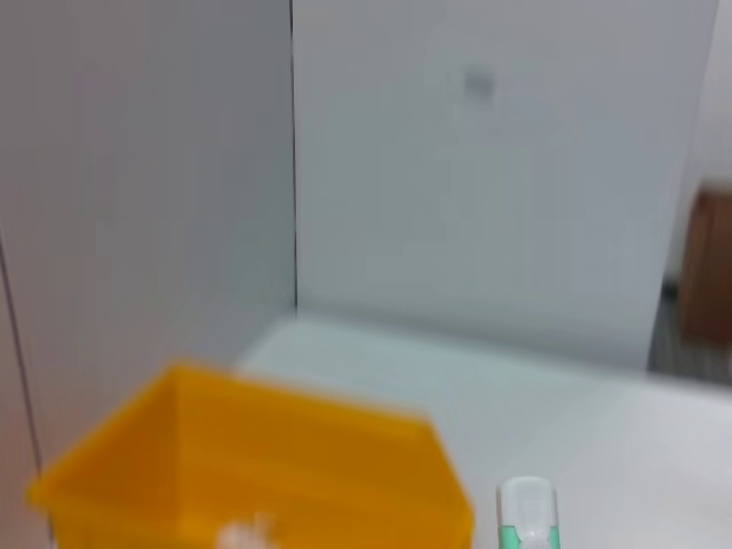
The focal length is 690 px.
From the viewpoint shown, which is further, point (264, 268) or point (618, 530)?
point (264, 268)

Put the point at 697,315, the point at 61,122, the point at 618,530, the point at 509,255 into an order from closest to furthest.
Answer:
the point at 61,122, the point at 618,530, the point at 509,255, the point at 697,315

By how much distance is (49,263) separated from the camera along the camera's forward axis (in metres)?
0.451

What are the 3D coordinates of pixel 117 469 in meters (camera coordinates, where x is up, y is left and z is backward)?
(-0.116, 0.146, -0.425)

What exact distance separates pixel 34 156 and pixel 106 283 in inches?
4.46

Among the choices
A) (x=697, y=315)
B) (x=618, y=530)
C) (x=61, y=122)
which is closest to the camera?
(x=61, y=122)

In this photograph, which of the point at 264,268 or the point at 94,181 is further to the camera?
the point at 264,268

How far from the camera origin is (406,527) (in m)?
0.451

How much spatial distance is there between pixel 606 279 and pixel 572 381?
115 mm

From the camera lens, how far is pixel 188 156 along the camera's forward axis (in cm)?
57.9

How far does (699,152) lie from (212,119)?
6.945ft

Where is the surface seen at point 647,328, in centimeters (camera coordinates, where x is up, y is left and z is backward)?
(-5.3, -30.0, -72.8)

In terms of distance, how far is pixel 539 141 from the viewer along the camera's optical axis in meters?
0.693

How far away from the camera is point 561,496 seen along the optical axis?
1.777ft

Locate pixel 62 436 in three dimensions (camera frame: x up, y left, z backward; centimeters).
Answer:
(-11.0, 20.5, -48.8)

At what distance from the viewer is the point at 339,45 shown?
717 mm

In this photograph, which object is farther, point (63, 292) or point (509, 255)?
point (509, 255)

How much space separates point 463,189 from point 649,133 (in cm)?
18.3

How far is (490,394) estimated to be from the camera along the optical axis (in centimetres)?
66.9

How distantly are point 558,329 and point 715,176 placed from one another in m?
1.867

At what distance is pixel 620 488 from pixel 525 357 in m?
0.201

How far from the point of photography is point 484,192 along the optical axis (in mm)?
729

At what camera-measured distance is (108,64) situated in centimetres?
47.2
